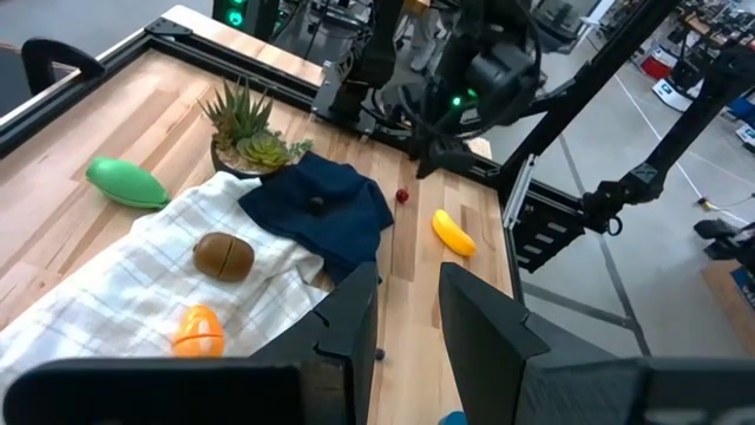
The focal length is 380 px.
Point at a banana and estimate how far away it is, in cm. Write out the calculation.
Pixel: (454, 237)
Edge pixels: (434, 216), (471, 254)
Apparent span = √((471 - 434)² + (254 - 216)²) = 53 px
Actual span ≈ 8.9 cm
Depth = focal length · actual span / apparent span = 380 · 8.9 / 53 = 63.8 cm
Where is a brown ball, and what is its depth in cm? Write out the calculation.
Pixel: (224, 254)
Edge pixels: (196, 245), (250, 268)
Apparent span = √((250 - 196)² + (268 - 245)²) = 59 px
Actual span ≈ 6.4 cm
Depth = focal length · actual span / apparent span = 380 · 6.4 / 59 = 41.2 cm
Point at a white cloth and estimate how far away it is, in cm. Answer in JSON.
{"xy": [109, 314], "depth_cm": 36.3}
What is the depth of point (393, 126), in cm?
78.7
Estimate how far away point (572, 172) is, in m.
3.083
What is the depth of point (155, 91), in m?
0.620
